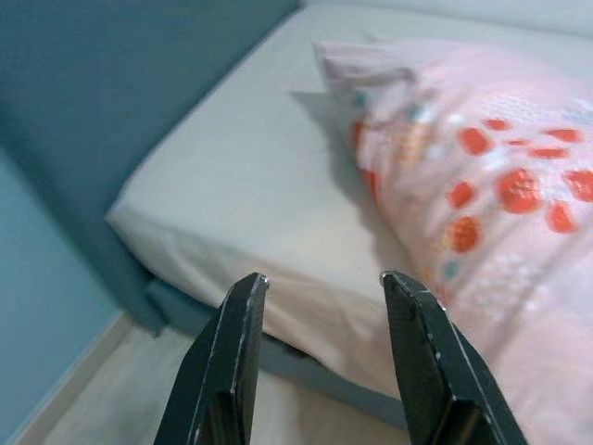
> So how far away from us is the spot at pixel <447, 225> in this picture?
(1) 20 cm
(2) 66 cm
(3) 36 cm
3
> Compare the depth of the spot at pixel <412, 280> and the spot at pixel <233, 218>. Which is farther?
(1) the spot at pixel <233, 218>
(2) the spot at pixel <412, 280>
1
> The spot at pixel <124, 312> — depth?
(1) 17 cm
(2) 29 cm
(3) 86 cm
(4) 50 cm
3
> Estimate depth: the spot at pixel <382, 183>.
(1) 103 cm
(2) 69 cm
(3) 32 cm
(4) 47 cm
4
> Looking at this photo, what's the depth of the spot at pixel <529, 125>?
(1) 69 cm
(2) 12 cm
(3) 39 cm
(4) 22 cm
3
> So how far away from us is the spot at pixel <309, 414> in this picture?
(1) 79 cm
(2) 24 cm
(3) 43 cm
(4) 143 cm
1
